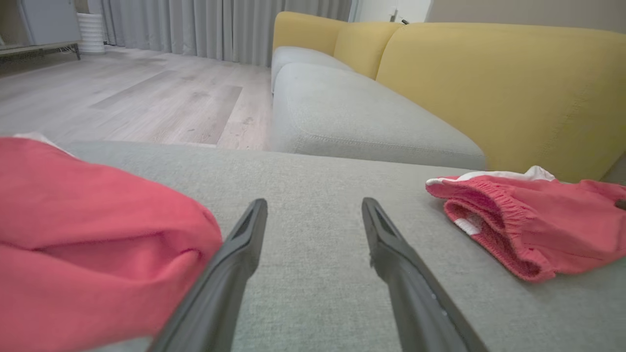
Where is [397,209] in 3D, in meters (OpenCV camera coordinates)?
(0.087, 0.023, 0.248)

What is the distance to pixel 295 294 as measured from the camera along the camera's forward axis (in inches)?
5.91

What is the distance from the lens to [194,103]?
4.980 feet

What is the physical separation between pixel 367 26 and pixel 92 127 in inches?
69.97

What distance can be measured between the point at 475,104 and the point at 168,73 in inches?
91.09

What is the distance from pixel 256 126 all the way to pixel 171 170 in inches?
46.13

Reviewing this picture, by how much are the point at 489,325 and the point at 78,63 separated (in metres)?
2.911

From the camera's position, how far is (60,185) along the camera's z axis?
0.115m

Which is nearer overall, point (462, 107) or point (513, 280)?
point (513, 280)

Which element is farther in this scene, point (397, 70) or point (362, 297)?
point (397, 70)

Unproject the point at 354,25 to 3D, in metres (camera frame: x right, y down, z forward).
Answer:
(0.351, -1.373, 2.001)

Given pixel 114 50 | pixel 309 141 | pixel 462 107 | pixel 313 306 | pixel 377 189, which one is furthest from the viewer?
pixel 114 50

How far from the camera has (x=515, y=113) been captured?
63.1cm

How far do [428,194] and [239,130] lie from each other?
1174mm

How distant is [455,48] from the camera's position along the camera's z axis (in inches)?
34.21

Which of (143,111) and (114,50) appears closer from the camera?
(143,111)

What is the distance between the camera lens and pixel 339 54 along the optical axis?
220.0cm

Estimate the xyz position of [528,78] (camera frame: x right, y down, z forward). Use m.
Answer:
(0.568, -0.286, 0.604)

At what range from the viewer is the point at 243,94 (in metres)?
1.878

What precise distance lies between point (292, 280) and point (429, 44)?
120.4 cm

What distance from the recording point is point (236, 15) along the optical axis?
2837 mm

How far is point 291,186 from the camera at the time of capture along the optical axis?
0.831 feet

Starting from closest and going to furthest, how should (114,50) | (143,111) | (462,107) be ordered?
(462,107) → (143,111) → (114,50)
